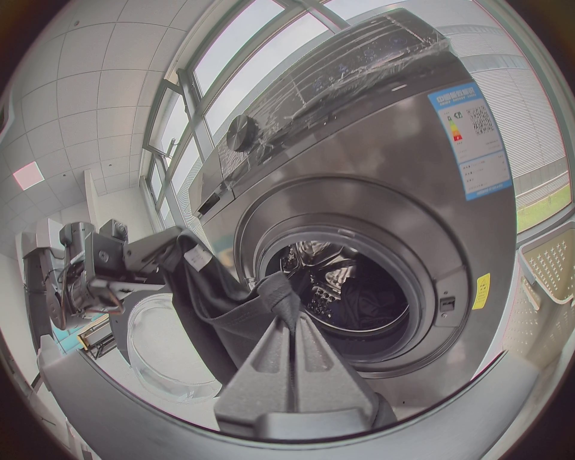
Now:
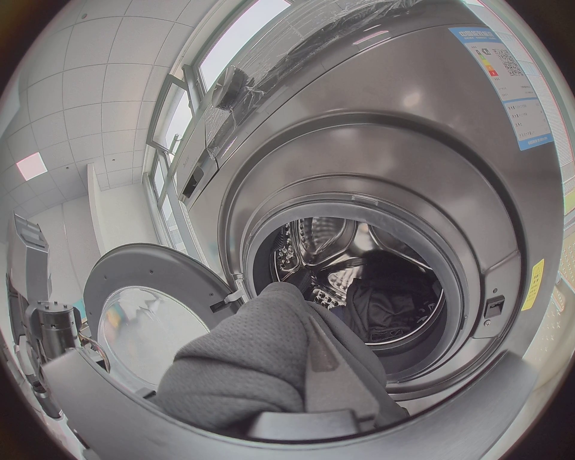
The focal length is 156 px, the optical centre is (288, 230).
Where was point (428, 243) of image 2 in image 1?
[389, 260]
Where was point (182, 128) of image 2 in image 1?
[178, 133]
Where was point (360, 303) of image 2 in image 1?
[351, 298]
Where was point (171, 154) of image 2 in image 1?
[168, 158]
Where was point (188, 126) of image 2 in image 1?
[185, 130]
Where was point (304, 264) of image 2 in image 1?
[303, 265]
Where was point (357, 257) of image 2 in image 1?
[350, 259]
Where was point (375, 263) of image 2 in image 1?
[364, 264]
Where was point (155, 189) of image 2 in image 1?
[152, 192]
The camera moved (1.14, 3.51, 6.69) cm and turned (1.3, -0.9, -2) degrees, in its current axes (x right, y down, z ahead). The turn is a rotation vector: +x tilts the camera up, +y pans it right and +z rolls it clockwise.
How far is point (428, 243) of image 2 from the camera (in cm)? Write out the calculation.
In image 1: (389, 260)
Lens distortion: too large to triangulate
Depth ≈ 10.1 cm
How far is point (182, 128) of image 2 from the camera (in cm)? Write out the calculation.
In image 1: (178, 133)
Lens distortion: too large to triangulate
Depth ≈ 151.4 cm
